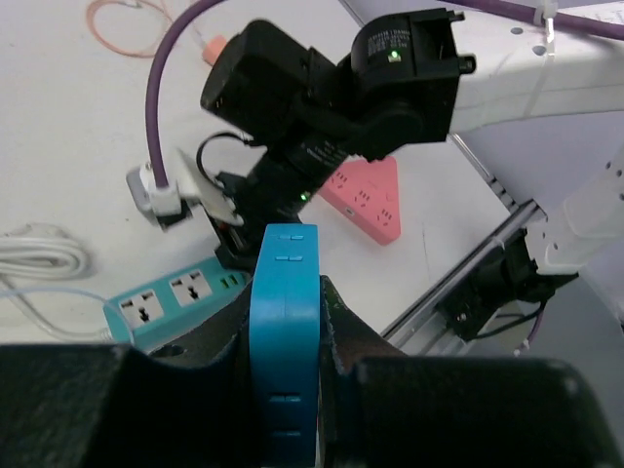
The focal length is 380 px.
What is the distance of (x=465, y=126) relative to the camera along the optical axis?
0.826 feet

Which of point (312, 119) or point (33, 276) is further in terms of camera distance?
point (33, 276)

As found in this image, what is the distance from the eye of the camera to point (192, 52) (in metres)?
0.57

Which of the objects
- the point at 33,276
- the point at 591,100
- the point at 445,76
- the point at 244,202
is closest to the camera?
the point at 445,76

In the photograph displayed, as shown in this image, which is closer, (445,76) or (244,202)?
(445,76)

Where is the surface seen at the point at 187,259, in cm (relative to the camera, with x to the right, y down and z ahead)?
(-14.2, 2.7, 44.1)

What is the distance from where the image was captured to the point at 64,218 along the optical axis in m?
0.41

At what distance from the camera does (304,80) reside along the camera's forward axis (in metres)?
0.24

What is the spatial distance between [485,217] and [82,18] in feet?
2.32

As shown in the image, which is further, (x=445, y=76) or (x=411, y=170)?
(x=411, y=170)

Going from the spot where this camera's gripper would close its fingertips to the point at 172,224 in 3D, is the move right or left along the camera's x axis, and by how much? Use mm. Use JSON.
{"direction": "left", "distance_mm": 96}

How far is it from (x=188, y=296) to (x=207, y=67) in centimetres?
37.1

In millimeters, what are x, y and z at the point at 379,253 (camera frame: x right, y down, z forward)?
(101, 26, 558)

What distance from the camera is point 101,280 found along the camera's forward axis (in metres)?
0.40

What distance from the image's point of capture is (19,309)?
35.6cm

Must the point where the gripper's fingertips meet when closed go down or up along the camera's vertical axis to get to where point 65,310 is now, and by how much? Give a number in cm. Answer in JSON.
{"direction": "down", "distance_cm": 5.5}

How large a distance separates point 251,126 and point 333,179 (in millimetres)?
283

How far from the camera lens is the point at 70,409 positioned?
31 millimetres

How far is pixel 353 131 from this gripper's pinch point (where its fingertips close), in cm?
13.7

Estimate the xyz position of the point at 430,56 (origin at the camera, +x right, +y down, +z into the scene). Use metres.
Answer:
(0.073, -0.110, 0.232)

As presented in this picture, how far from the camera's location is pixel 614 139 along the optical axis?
0.63m

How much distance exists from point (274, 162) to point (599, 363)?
68.7 centimetres

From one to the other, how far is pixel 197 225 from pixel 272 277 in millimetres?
383

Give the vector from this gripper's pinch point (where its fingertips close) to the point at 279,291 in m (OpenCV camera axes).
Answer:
(-0.002, -0.004, -0.052)

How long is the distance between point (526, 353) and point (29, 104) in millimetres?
761

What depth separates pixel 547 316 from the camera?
645mm

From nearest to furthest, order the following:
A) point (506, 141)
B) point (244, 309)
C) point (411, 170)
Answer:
point (244, 309) < point (411, 170) < point (506, 141)
